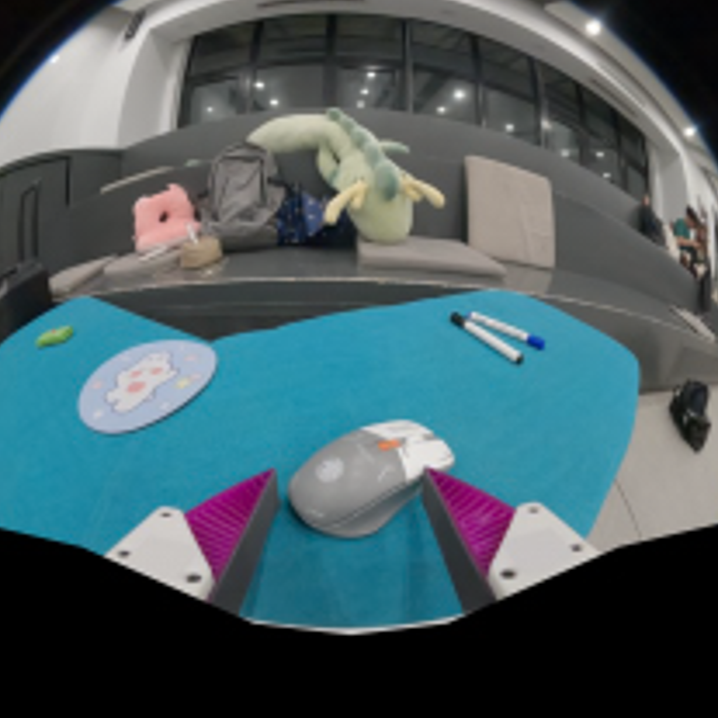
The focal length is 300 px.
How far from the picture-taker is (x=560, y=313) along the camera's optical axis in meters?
0.604

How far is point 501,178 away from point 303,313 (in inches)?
41.74

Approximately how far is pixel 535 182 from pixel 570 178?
1.108 meters

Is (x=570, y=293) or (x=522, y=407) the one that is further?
(x=570, y=293)

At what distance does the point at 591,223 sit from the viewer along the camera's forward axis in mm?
1139

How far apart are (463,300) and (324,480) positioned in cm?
54.3

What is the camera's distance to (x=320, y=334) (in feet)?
1.402

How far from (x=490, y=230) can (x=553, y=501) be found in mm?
1197

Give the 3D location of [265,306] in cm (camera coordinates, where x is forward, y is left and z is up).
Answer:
(72.4, 23.2, 13.0)

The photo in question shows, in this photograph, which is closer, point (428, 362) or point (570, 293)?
point (428, 362)

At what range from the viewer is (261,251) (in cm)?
102.5

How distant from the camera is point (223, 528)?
9.8 cm

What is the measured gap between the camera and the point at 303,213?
98.1cm

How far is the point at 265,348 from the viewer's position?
383 mm

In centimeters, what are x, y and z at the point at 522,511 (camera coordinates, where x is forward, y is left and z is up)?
(9.7, -6.5, -6.1)

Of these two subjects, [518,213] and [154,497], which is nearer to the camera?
[154,497]

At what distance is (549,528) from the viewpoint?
3.11 inches

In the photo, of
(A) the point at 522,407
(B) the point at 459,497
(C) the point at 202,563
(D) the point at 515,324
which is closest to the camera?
(C) the point at 202,563

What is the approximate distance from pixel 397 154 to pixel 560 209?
853mm

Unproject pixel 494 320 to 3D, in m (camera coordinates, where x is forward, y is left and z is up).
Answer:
(0.475, -0.229, 0.064)

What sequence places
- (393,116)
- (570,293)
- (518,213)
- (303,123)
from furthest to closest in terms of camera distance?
(393,116)
(518,213)
(303,123)
(570,293)

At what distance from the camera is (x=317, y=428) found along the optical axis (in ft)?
0.856

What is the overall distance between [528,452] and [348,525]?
0.181 meters
